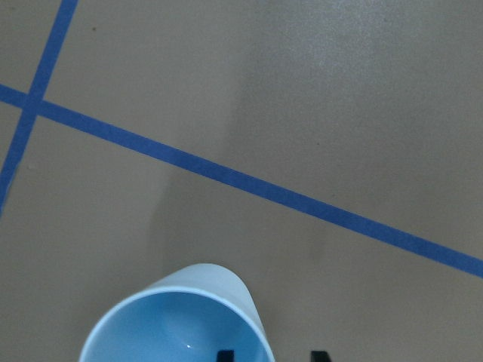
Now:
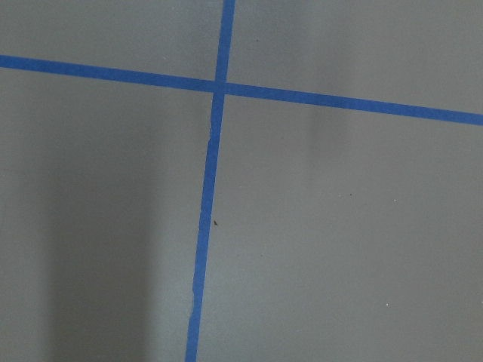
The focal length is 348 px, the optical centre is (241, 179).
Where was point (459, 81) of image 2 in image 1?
out of view
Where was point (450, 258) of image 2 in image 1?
out of view
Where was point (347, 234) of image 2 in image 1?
out of view
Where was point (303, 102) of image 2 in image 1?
out of view
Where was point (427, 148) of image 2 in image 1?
out of view
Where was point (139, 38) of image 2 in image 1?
out of view
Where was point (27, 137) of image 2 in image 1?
[371, 335]
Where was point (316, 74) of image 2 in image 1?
out of view
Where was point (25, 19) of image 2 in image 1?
[417, 180]
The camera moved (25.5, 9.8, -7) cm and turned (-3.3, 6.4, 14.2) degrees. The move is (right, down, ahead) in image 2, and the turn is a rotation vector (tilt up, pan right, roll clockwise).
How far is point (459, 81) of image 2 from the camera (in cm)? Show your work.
Same point in image 1: out of view, so can't triangulate
Estimated depth ≈ 32.5 cm
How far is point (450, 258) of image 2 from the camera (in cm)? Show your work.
Same point in image 1: out of view, so can't triangulate
Estimated depth ≈ 33.9 cm
